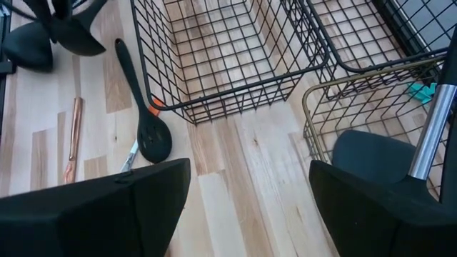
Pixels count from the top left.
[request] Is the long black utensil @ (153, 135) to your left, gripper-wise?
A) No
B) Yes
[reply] B
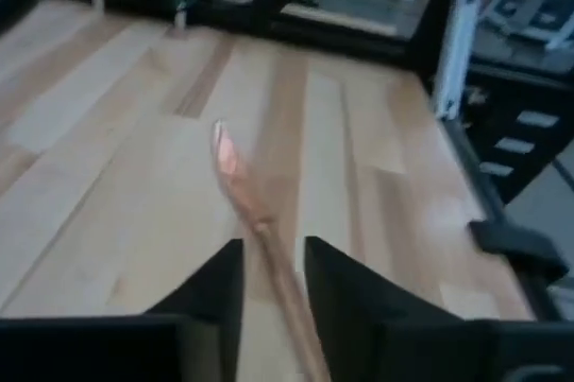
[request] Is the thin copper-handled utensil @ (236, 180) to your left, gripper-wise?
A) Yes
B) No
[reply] A
